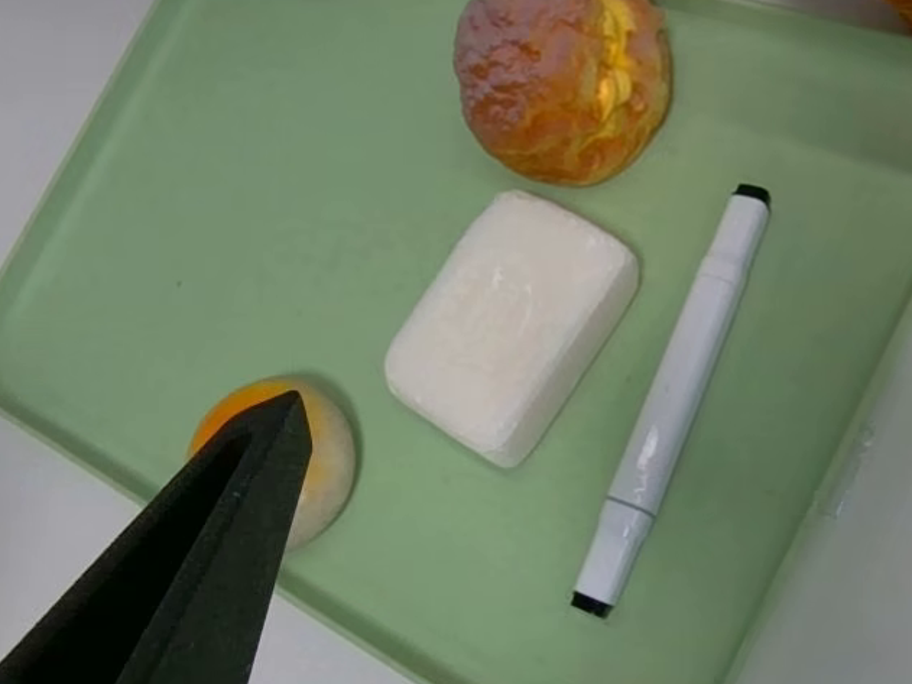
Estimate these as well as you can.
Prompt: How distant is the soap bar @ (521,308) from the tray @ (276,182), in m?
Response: Around 0.156 m.

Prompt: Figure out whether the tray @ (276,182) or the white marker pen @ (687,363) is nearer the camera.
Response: The white marker pen.

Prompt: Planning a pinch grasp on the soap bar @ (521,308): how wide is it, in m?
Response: Around 0.062 m.

